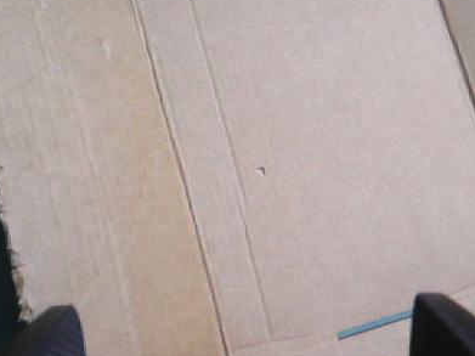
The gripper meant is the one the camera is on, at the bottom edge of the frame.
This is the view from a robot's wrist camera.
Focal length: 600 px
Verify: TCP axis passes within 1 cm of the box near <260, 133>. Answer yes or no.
No.
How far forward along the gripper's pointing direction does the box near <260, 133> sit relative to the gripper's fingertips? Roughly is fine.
Approx. 22 cm.
